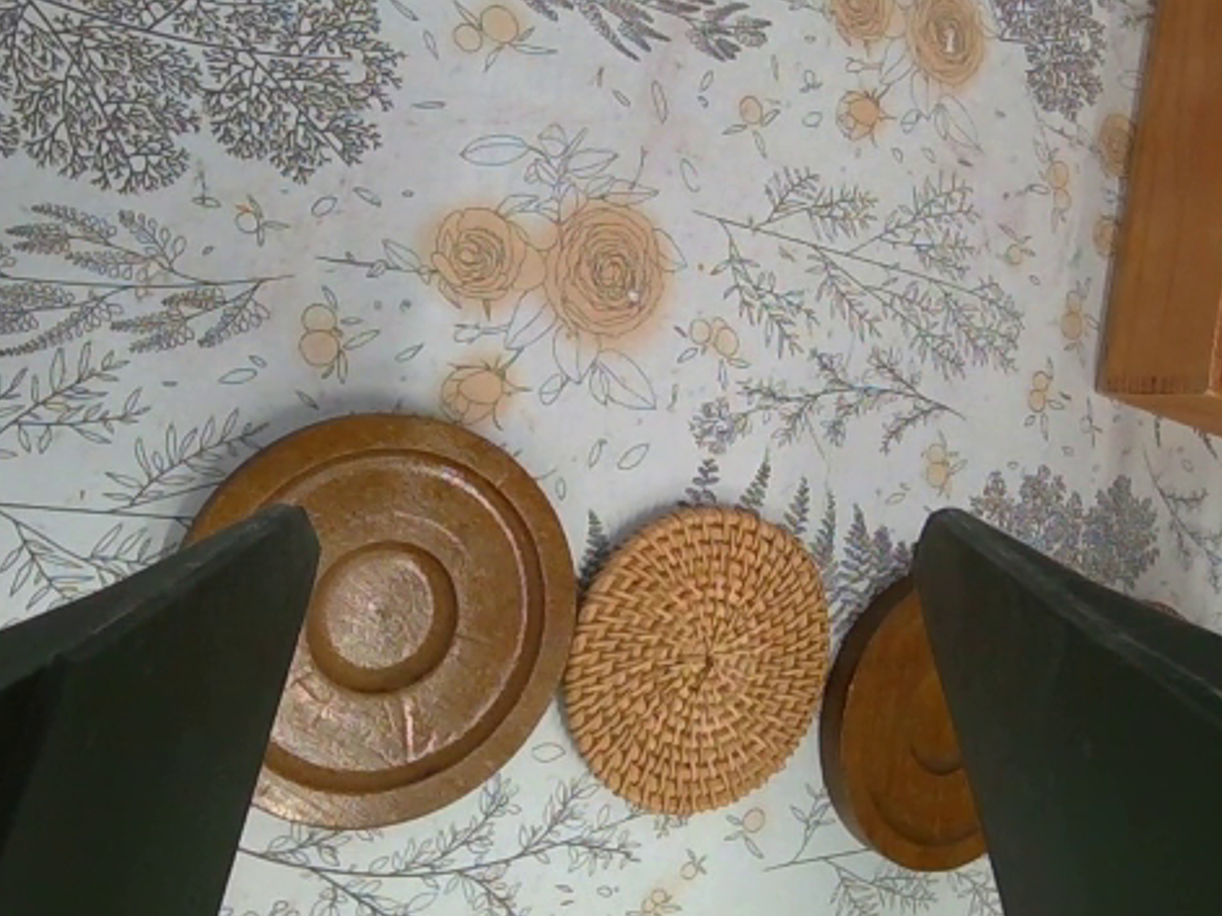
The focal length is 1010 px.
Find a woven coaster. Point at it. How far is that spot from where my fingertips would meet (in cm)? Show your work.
Where the fingertips would meet: pixel (610, 524), depth ≈ 14.9 cm
Woven coaster: pixel (696, 668), depth ≈ 31.7 cm
Ahead = object depth - fingertip depth = 31.7 - 14.9 = 16.8 cm
Right of the fingertips ≈ 2.3 cm
Down from the fingertips ≈ 6.6 cm
Total distance = √(ahead² + right² + down²) = √(16.8² + 2.3² + 6.6²) = 18.2 cm
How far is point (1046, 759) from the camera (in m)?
0.10
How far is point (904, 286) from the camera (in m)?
0.37
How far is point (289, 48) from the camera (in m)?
0.26
